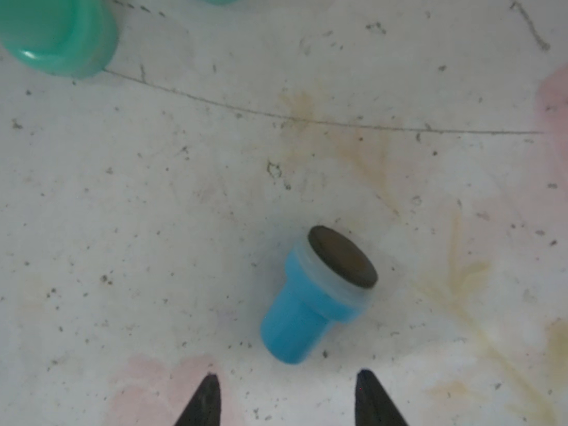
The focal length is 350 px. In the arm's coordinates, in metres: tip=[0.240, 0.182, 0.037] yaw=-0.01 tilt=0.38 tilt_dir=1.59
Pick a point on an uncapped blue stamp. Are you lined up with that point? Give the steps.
Uncapped blue stamp: pixel (317, 296)
Going straight down, the gripper lands at: (287, 374)
Offset right in the image: about 0.008 m
Offset up in the image: about 0.026 m
Image right, in the arm's axes = (cos(yaw), sin(yaw)) = (cos(-0.01), sin(-0.01)) = (1.000, -0.010)
Image up, in the arm's axes = (-sin(yaw), cos(yaw)) = (0.010, 1.000)
Move = offset right * image right + offset up * image up = 0.008 * (1.000, -0.010) + 0.026 * (0.010, 1.000) = (0.008, 0.026) m
New position = tip + move = (0.240, 0.182) + (0.008, 0.026) = (0.248, 0.208) m
Distance to move = sqrt(0.008^2 + 0.026^2) = 0.027 m
Lined up (within 0.02 m)? 0.027 >= 0.02, so no
